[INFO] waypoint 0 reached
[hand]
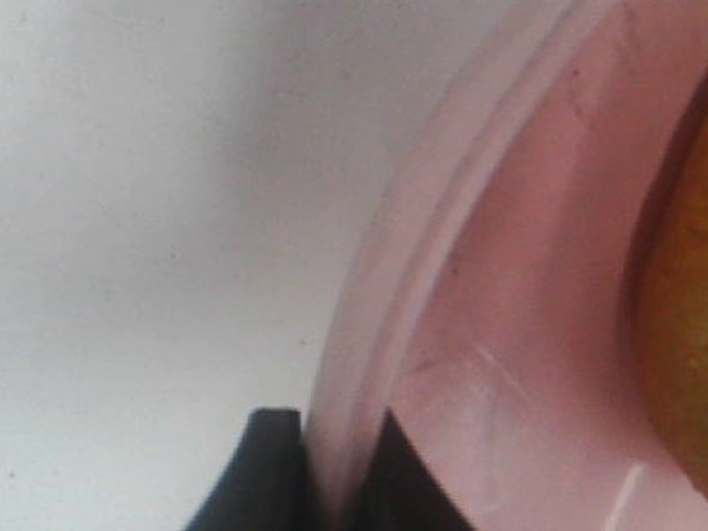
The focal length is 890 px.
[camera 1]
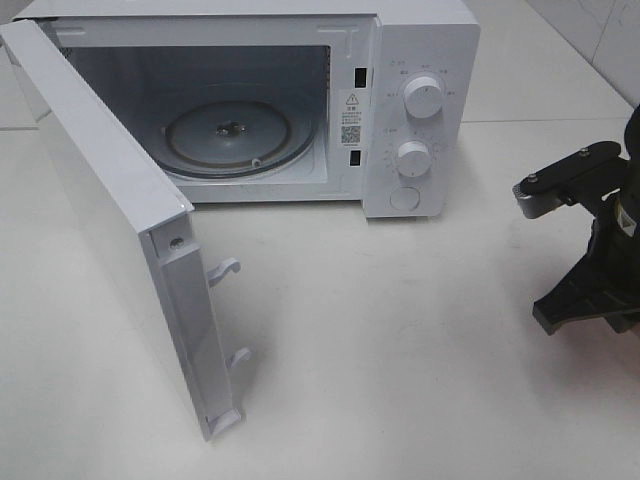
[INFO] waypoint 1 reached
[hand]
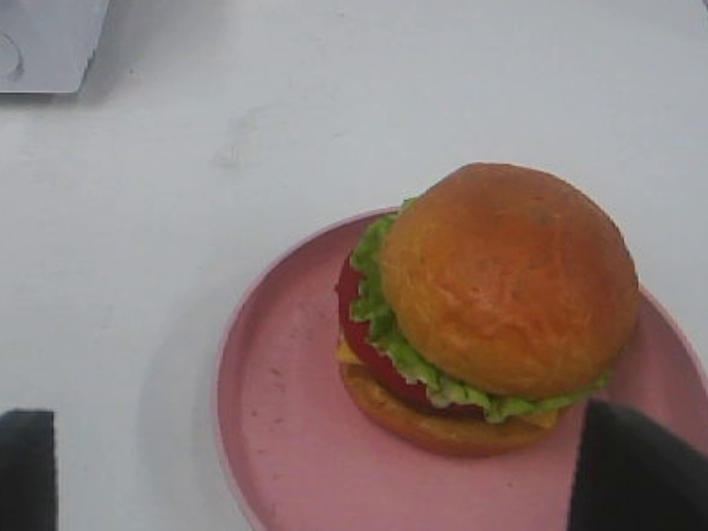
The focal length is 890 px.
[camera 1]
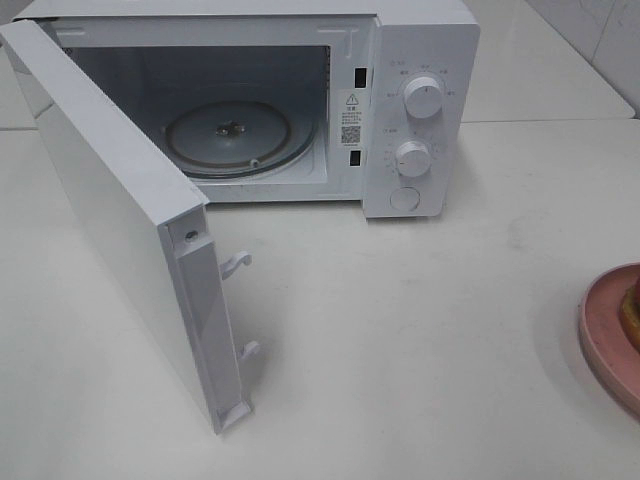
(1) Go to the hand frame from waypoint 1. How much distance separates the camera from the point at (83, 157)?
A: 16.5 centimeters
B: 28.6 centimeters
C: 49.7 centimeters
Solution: C
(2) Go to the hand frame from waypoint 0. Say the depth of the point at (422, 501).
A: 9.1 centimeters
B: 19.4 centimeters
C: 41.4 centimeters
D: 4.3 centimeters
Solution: A
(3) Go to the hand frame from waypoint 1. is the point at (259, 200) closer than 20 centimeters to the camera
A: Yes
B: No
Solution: B
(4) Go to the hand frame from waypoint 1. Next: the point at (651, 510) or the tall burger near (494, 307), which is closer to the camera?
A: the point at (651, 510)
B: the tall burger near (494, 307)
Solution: A
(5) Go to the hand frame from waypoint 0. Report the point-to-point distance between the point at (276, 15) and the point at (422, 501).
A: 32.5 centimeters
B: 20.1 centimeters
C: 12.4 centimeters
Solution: C
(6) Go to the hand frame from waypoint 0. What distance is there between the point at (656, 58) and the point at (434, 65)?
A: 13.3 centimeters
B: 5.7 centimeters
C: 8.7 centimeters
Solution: C
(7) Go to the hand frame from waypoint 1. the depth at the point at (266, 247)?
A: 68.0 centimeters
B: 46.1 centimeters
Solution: B
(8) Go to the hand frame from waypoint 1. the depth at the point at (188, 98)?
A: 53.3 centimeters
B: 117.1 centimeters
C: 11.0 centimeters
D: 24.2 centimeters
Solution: A
